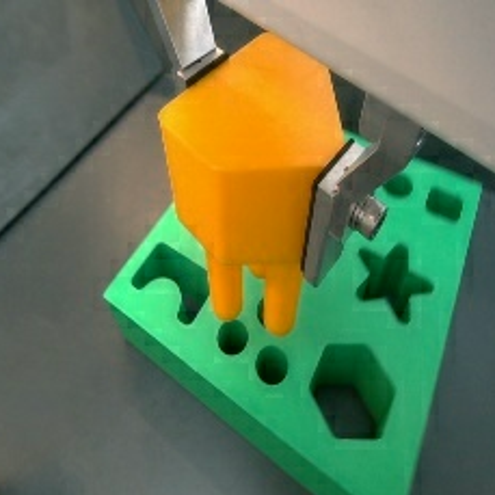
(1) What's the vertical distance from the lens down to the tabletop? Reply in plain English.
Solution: It's 25.4 centimetres up.
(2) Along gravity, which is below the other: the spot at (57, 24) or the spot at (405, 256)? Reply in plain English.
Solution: It's the spot at (405, 256).
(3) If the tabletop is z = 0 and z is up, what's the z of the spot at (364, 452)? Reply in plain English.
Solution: Its height is 5.0 centimetres.
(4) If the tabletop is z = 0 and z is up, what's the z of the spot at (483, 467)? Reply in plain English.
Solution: Its height is 0.0 centimetres.
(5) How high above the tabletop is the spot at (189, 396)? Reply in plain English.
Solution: It's 0.0 centimetres up.
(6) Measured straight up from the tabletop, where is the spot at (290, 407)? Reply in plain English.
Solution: It's 4.9 centimetres up.
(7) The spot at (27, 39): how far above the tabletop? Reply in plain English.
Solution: Its height is 8.3 centimetres.
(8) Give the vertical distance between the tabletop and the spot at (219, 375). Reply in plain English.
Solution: Its height is 4.9 centimetres.
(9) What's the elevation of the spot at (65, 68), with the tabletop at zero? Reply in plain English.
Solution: It's 5.3 centimetres up.
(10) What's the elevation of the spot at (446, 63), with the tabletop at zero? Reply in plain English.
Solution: It's 22.0 centimetres up.
